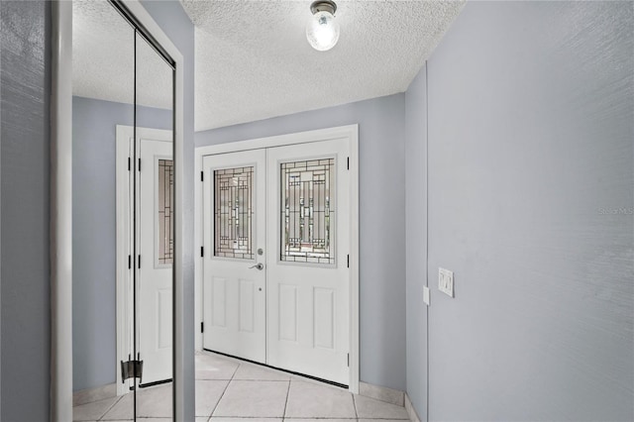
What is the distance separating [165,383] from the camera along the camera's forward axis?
1.40 m

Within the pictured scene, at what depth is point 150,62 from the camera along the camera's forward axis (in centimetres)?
128

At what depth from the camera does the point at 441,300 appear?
182cm

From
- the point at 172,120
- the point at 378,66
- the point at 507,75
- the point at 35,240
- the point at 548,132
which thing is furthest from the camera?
the point at 378,66

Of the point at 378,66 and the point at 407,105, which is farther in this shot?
the point at 407,105

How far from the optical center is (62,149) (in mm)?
751

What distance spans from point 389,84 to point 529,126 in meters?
1.55

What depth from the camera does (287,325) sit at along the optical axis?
3.05 meters

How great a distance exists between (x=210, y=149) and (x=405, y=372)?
2800 mm

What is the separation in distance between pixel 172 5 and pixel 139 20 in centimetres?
35

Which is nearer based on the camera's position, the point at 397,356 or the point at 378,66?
the point at 378,66

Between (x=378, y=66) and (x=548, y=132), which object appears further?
(x=378, y=66)

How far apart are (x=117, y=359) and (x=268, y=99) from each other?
7.06ft

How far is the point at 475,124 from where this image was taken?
4.64 feet

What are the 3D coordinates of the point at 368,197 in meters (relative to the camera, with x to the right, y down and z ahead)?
(0.42, -0.11, 2.67)

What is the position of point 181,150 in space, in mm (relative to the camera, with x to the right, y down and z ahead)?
(-628, -283, 1502)

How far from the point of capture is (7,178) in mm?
619

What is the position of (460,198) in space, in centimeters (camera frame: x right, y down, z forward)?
(70, -6, 158)

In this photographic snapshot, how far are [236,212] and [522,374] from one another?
276 centimetres

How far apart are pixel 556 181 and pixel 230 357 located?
3282mm

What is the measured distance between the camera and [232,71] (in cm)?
219

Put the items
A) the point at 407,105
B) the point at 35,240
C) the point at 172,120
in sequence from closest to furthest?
the point at 35,240
the point at 172,120
the point at 407,105

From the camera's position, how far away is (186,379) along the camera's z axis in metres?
1.55
